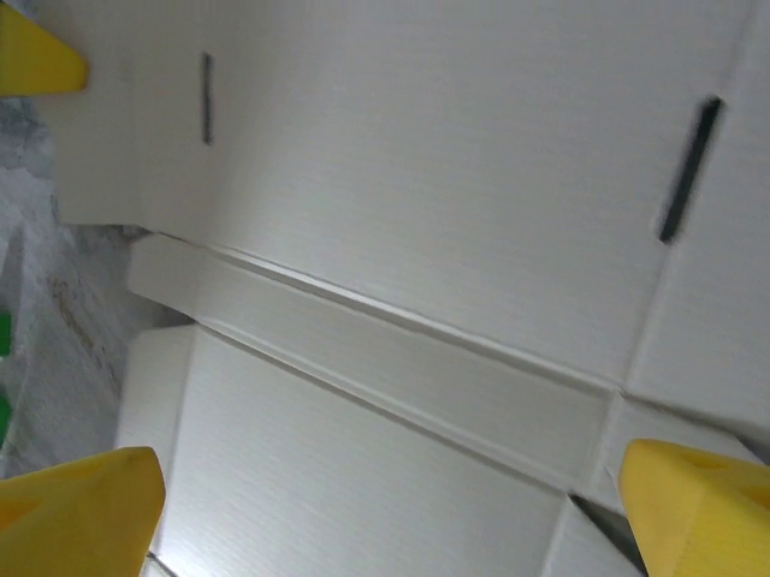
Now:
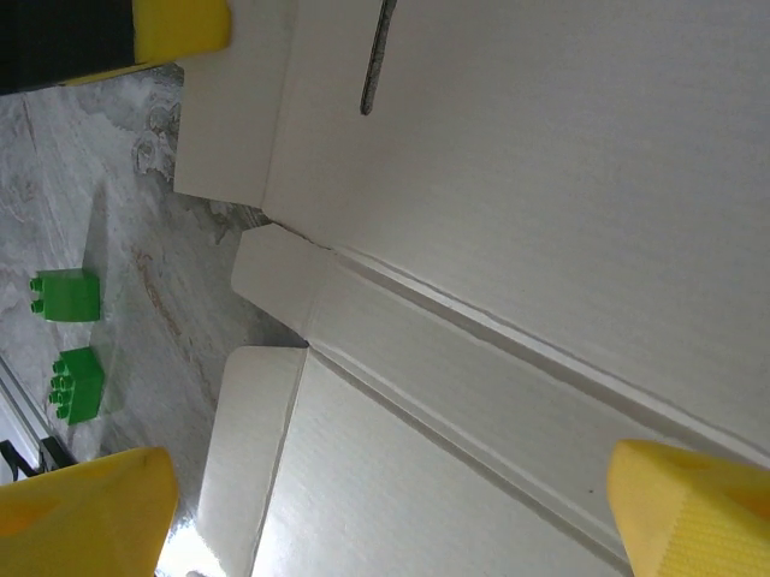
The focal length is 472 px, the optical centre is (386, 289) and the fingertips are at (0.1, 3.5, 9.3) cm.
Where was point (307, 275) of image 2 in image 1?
[193, 269]
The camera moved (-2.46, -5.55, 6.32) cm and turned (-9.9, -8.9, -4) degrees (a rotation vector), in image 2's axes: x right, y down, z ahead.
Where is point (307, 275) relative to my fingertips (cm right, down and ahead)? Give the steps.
Same point in image 1: (193, 269)
Lens distortion: small
Without the rotation = (193, 269) rotated by (9.9, 8.9, 4) degrees = (275, 178)
Parallax in y = 178 - 275 = -97 px
Pixels from centre = 178 - 289 = -111 px
Depth = (focal length * move down - pixels from centre * move ahead) / parallax = (472 * (-5.55) - (-111) * 6.32) / (-97) = (-2619.6 - (-701.52)) / (-97) = -1918.08 / (-97) = 19.8 cm
Right of the camera = (x - centre x) * depth / focal length = (307 - 386) * 19.8 / 472 = -3.3 cm
Down from the camera = (y - centre y) * depth / focal length = (275 - 289) * 19.8 / 472 = -0.6 cm
From the fingertips = (right, down, depth) - fingertips = (-3.3, -0.6, 19.8) - (0.1, 3.5, 9.3) = (-3.4, -4.1, 10.5) cm
Between the fingers? no
